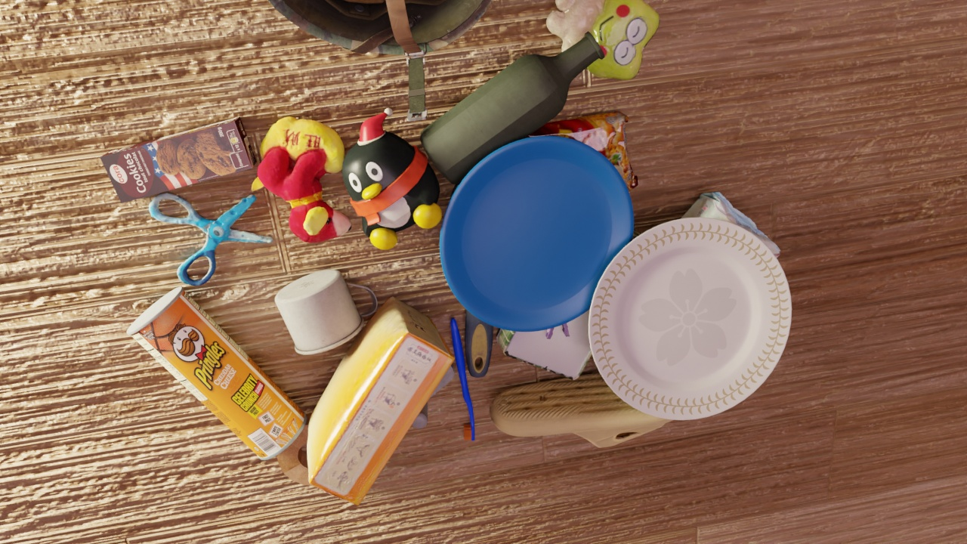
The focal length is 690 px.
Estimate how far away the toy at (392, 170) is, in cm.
73.8
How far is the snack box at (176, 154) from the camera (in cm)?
73.4
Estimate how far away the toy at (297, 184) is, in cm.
74.8
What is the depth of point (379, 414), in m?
0.750
